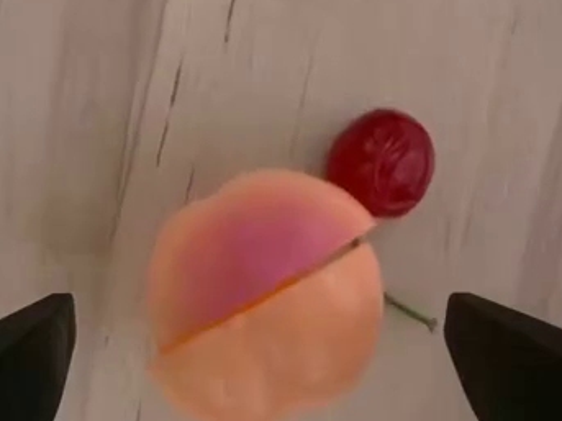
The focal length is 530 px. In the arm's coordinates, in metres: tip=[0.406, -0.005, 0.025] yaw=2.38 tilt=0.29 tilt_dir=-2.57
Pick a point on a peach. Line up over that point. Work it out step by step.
Peach: pixel (264, 316)
Where the gripper would land: (271, 313)
Gap right in the picture: about -0.003 m
Gap up in the picture: about 0.001 m
Picture right, in the arm's axes = (cos(yaw), sin(yaw)) = (cos(2.38), sin(2.38)) = (-0.724, 0.690)
Picture up, in the arm's axes = (-sin(yaw), cos(yaw)) = (-0.690, -0.724)
Move = gap right * picture right + gap up * picture up = -0.003 * (-0.724, 0.690) + 0.001 * (-0.690, -0.724) = (0.001, -0.003) m
Goal = tip + move = (0.406, -0.005) + (0.001, -0.003) = (0.407, -0.008) m
Distance to move = sqrt(0.001^2 + (-0.003)^2) = 0.003 m
Lined up before the move (within 0.02 m)? 0.003 < 0.02, so yes
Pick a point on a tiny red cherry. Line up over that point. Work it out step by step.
Tiny red cherry: pixel (380, 154)
Where the gripper would land: (271, 313)
Gap right in the picture: about 0.028 m
Gap up in the picture: about 0.033 m
Picture right, in the arm's axes = (cos(yaw), sin(yaw)) = (cos(2.38), sin(2.38)) = (-0.724, 0.690)
Picture up, in the arm's axes = (-sin(yaw), cos(yaw)) = (-0.690, -0.724)
Move = gap right * picture right + gap up * picture up = 0.028 * (-0.724, 0.690) + 0.033 * (-0.690, -0.724) = (-0.043, -0.005) m
Goal = tip + move = (0.406, -0.005) + (-0.043, -0.005) = (0.363, -0.010) m
Distance to move = sqrt((-0.043)^2 + (-0.005)^2) = 0.043 m
Lined up before the move (within 0.02 m)? 0.043 >= 0.02, so no
